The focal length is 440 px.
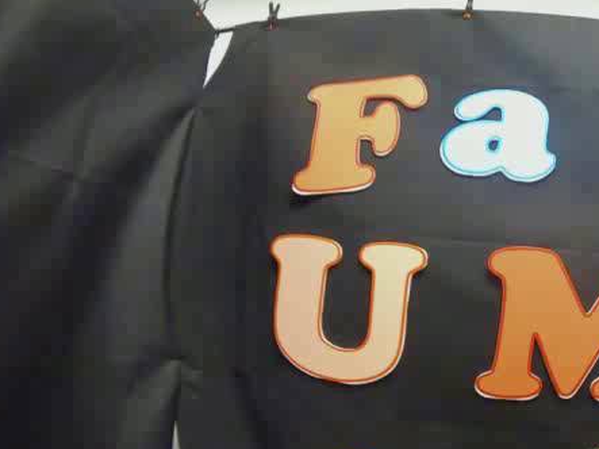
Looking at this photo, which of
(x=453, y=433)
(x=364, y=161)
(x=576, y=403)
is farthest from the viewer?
(x=364, y=161)

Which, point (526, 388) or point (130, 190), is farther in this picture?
point (130, 190)

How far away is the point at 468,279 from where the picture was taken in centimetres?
71.7

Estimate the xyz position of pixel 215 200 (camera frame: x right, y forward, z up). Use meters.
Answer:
(-0.197, 0.977, 0.060)

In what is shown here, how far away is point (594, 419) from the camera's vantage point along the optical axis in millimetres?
558

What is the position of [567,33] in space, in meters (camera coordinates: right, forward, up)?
(0.568, 0.767, 0.532)

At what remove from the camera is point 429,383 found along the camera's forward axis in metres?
0.71

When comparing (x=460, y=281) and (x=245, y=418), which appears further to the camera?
(x=245, y=418)

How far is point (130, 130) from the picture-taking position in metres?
0.88

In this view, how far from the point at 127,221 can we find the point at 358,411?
0.64m

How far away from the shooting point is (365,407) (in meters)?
0.76

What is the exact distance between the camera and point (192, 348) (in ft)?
2.98

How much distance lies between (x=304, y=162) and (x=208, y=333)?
18.31 inches

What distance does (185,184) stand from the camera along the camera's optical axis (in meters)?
0.99

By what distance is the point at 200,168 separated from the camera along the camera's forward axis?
995 mm

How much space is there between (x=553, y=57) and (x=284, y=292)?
0.82m

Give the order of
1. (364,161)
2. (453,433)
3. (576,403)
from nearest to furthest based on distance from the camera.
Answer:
1. (576,403)
2. (453,433)
3. (364,161)

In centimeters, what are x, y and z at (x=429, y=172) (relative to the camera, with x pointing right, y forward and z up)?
(24.8, 80.1, 11.7)

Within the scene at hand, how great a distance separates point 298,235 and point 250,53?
590mm

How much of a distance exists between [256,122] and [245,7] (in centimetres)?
100.2

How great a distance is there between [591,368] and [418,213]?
18.39 inches

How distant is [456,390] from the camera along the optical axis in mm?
688

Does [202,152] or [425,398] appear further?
[202,152]
